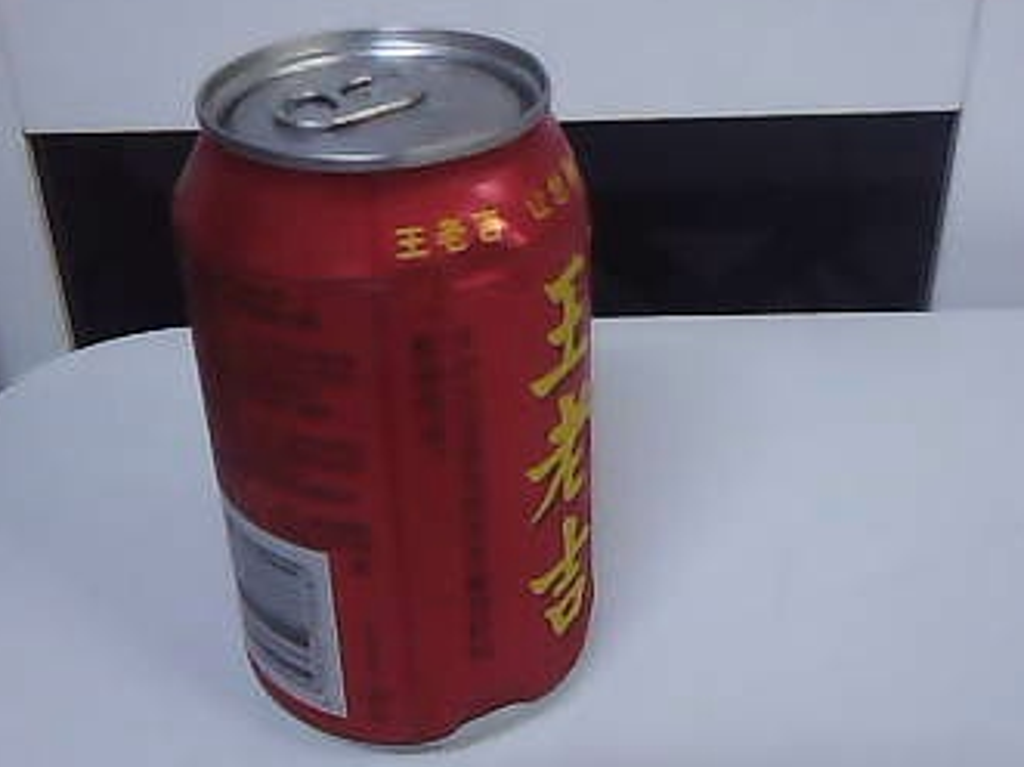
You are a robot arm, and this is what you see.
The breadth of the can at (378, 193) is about 6.1 centimetres.
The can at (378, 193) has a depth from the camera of 19.2 centimetres.
